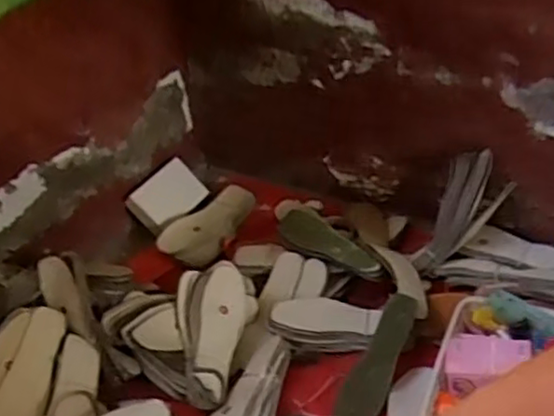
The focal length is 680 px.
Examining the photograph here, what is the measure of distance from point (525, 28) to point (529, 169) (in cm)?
24.1

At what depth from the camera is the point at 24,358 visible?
1012 millimetres

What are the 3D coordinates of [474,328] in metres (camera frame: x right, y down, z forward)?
(0.295, 0.181, 1.003)

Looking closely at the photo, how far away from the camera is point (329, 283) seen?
1175 millimetres

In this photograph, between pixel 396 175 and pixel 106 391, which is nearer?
pixel 106 391

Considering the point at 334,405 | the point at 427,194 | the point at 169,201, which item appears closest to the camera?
the point at 334,405

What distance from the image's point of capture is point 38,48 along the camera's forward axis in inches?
45.81

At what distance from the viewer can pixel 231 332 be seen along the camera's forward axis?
3.658 feet

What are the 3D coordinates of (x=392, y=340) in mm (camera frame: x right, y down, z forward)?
(178, 206, 1038)

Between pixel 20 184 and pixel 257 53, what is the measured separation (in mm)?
511

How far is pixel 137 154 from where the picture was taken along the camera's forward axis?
1.434 meters

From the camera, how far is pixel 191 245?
1359 millimetres

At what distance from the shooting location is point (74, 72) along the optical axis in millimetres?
1241

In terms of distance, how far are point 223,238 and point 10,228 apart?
0.393 metres

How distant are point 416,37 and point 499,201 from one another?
0.310 m

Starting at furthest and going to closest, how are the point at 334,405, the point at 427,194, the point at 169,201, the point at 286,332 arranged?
the point at 169,201, the point at 427,194, the point at 286,332, the point at 334,405

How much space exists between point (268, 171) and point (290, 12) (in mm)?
389

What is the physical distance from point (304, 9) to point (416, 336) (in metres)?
0.636

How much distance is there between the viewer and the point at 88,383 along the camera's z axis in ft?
3.316

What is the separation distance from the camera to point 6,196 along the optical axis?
1.176 m

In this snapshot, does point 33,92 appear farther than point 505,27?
Yes

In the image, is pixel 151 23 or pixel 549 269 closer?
pixel 549 269

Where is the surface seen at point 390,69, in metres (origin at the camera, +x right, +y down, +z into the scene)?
(0.199, -0.242, 1.203)
